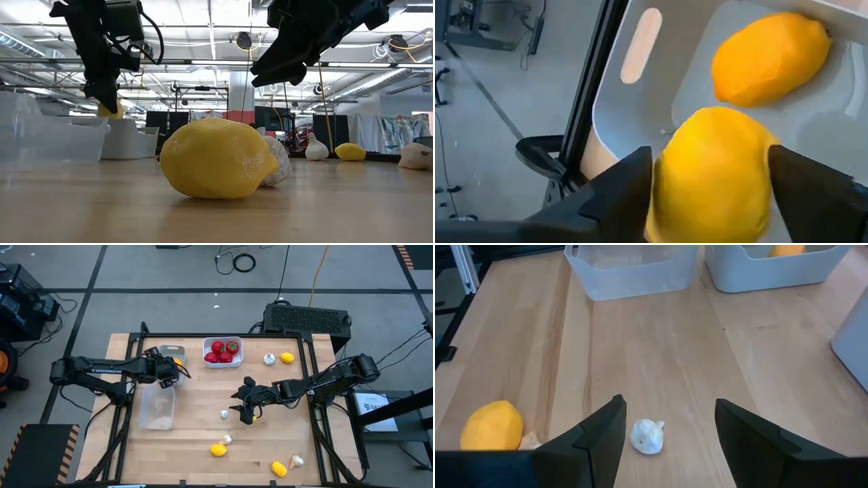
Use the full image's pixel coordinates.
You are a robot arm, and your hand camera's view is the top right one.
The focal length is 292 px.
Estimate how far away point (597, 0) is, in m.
1.778
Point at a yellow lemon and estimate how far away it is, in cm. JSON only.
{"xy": [713, 184], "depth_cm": 9.1}
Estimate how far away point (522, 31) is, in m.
2.387
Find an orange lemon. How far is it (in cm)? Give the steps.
Pixel: (770, 55)
Edges: (713, 92), (824, 26)
Span in the image = √((824 - 713)² + (92 - 26)²) = 129 px
Real span ≈ 7.9 cm
Distance from the camera = focal length · real span / span in the image = 292 · 7.9 / 129 = 17.9 cm
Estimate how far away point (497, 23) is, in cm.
267.1
